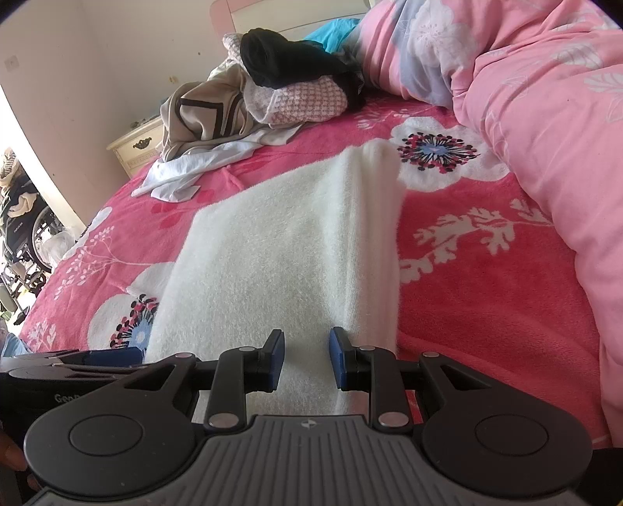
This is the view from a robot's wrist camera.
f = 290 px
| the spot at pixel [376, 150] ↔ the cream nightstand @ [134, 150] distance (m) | 1.495 |
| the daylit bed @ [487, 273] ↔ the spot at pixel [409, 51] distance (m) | 0.367 |
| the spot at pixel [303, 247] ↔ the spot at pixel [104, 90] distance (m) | 1.937 |
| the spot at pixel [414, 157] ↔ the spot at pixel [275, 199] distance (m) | 0.232 |
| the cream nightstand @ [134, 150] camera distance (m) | 1.242 |
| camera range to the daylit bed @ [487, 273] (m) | 0.206 |
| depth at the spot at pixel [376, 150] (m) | 0.232 |
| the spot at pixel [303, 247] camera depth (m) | 0.194 |
